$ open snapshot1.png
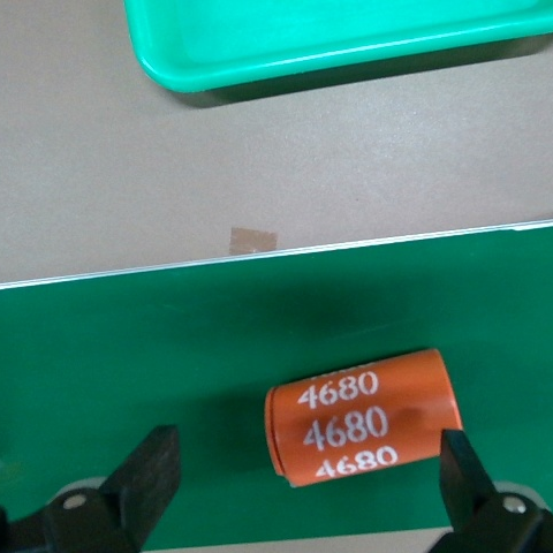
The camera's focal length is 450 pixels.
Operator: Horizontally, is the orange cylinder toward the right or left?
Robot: Right
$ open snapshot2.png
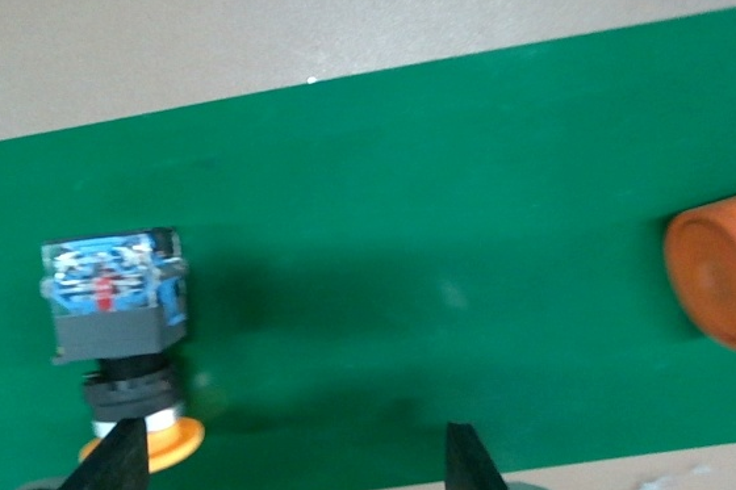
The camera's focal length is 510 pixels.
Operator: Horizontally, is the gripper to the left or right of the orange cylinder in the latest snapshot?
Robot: Left
